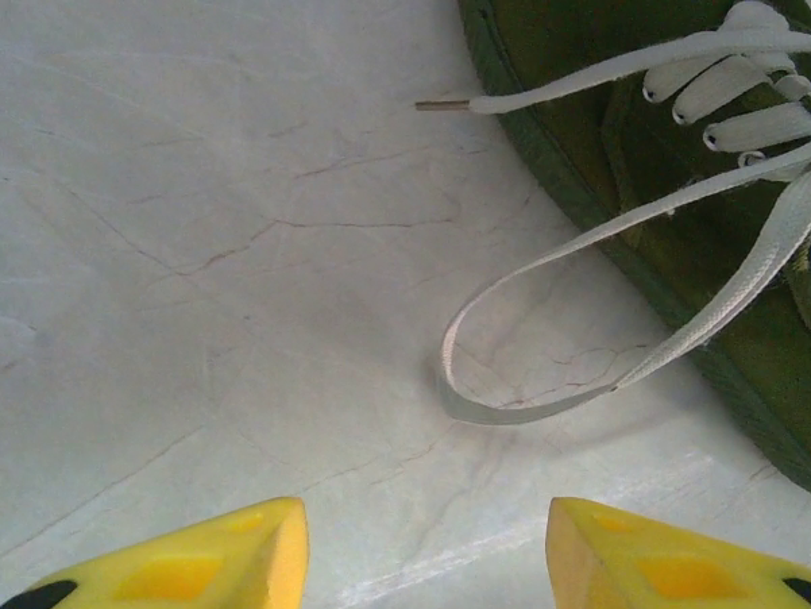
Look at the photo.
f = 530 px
1. Which way, up or down in its own camera frame, should the end effector shift to point directly at the shoe?
Up
2. Determine the axial distance between the fingertips and the shoe.
84 mm
3. I'm aiming for the shoe: left or right from here?
Right
